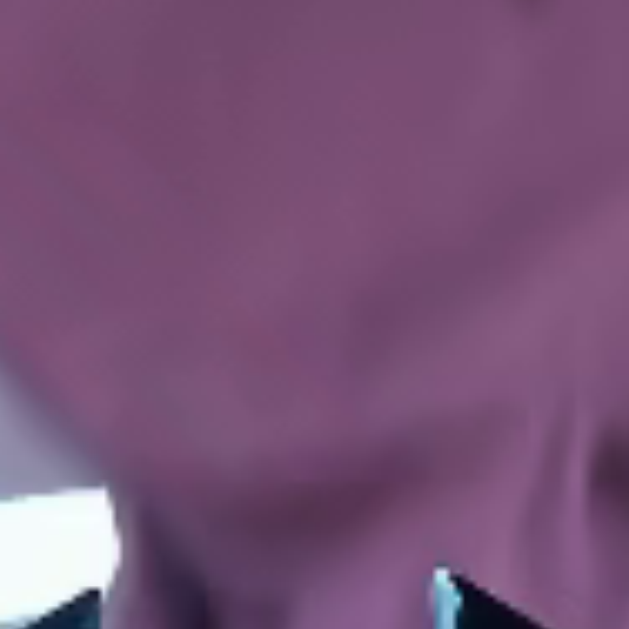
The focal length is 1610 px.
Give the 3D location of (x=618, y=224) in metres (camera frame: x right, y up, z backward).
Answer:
(0.059, 0.017, -0.315)

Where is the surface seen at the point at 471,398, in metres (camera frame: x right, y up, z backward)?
(0.031, -0.017, -0.321)

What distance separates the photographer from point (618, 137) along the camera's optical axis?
0.994ft

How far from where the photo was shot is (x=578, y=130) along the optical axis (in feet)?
0.975

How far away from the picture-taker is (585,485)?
355 mm

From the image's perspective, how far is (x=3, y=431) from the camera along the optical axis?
267mm

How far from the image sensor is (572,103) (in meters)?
0.293

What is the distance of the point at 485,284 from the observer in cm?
30.6

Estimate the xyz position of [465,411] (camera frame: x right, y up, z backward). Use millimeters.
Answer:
(30, -19, -322)

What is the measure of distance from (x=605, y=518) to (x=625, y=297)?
0.205 feet

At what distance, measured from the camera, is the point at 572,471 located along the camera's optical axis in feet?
1.151

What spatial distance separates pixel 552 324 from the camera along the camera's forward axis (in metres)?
0.321

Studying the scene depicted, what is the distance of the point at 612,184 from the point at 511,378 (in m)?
0.044

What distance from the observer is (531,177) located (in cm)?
29.7
